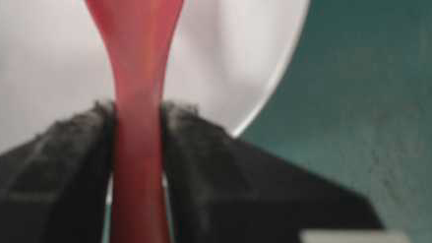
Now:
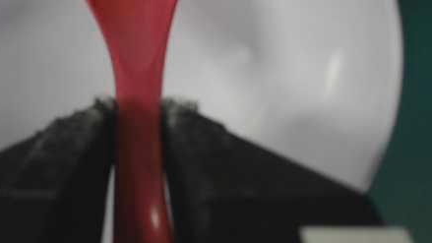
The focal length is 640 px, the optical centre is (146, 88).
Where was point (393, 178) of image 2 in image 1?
[341, 28]
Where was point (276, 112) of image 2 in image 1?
out of view
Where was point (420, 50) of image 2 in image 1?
out of view
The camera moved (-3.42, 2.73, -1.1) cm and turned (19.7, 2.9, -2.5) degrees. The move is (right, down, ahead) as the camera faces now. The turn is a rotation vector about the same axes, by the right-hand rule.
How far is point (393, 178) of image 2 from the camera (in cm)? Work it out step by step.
Match in image 1: (341, 28)
Lens distortion: small
Without the rotation = (341, 28) rotated by (-19.7, -2.9, 2.5) degrees = (309, 259)
Disparity in x = 309 - 393 = -84 px
Pixels from centre = 309 - 146 = 163 px
Depth = (focal length * move right - pixels from centre * move ahead) / disparity = (640 * (-3.42) - 163 * (-1.1)) / (-84) = (-2188.8 - (-179.3)) / (-84) = -2009.5 / (-84) = 23.9 cm
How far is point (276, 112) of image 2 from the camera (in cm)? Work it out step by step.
Match in image 1: out of view, so can't triangulate
Estimated depth ~ 22.9 cm
